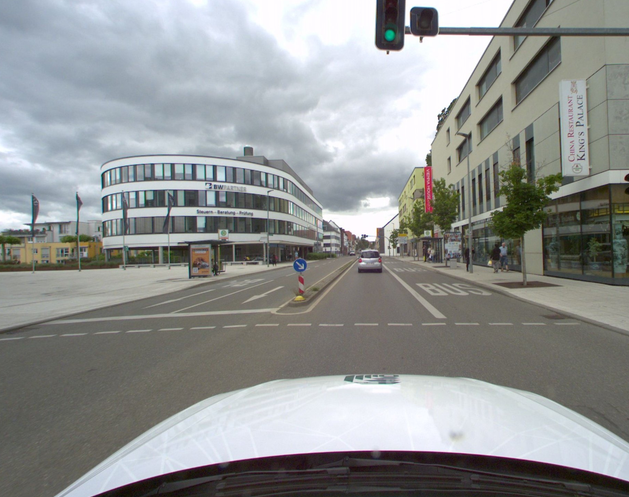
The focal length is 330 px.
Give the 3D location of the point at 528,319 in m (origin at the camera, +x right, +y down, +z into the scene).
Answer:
(4.68, 1.53, 6.68)

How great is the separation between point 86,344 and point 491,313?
8.21 metres

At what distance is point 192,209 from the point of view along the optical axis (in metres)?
50.2

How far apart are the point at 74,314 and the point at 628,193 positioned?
14707 mm

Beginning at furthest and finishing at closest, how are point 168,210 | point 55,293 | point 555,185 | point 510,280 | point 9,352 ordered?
point 168,210 → point 55,293 → point 510,280 → point 555,185 → point 9,352

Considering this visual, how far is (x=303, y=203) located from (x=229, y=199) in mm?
20886

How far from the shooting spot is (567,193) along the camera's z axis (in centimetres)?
1273

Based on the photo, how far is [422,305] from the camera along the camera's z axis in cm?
869

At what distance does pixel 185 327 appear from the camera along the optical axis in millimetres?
7653

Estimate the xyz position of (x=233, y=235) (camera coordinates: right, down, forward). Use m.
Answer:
(-11.40, -1.80, 51.75)

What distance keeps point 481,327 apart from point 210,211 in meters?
48.3

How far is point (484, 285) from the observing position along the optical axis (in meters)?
12.4

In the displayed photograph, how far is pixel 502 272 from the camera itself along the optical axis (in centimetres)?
1740

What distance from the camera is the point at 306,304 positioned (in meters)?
9.59

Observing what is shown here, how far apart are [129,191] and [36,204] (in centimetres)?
1007

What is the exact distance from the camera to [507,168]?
37.7 feet

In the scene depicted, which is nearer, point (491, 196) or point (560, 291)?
point (560, 291)

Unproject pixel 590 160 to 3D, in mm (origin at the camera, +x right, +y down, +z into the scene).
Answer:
(10476, -3313, 11195)

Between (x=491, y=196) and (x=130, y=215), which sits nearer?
(x=491, y=196)

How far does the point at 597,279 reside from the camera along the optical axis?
433 inches

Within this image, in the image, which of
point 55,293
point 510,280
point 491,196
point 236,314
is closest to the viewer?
point 236,314

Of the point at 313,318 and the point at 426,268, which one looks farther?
the point at 426,268

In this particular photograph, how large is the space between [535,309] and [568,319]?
137 cm
